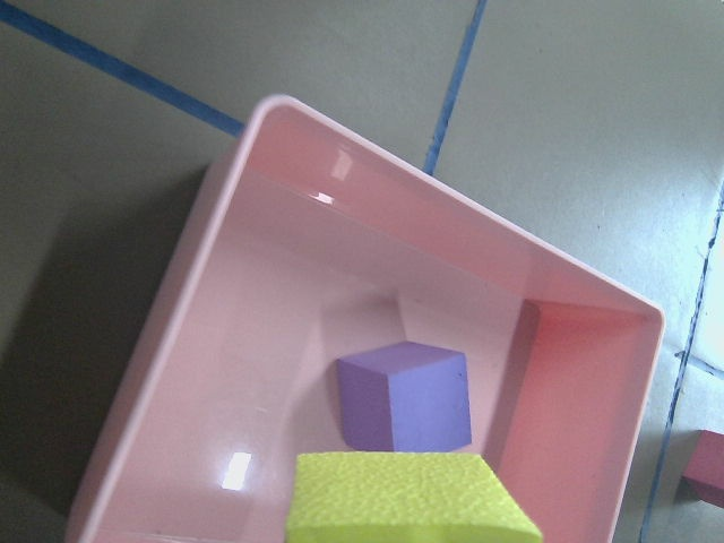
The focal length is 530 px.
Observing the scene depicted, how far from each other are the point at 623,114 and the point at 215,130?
0.404 meters

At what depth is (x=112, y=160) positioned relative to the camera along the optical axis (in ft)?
0.926

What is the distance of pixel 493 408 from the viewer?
0.431 meters

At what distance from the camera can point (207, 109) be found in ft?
1.011

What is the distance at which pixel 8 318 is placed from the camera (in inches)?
10.15

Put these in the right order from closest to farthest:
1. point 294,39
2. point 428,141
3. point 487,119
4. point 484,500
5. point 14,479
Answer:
point 484,500 → point 14,479 → point 294,39 → point 428,141 → point 487,119

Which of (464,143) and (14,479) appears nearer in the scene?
(14,479)

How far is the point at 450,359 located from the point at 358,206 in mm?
111

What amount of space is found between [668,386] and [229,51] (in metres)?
0.543

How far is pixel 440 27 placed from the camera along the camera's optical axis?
397 mm

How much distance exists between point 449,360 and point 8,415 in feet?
0.782

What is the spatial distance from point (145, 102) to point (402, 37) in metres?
0.189

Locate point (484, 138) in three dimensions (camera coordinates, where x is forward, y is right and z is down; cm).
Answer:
(42.2, 9.8, -10.9)

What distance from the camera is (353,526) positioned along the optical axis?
0.094 m

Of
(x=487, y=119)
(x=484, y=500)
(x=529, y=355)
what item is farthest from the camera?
(x=529, y=355)

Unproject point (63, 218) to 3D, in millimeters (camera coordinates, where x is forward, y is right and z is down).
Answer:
(271, -154, -29)

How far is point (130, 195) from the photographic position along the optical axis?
0.287 meters

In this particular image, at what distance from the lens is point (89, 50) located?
0.907ft

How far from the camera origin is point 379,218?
1.122 ft

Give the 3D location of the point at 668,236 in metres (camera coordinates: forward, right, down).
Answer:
(0.557, 0.324, -0.040)

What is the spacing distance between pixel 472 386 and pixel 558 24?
0.324 metres

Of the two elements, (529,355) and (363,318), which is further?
(529,355)

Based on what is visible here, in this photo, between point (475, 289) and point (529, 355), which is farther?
point (529, 355)
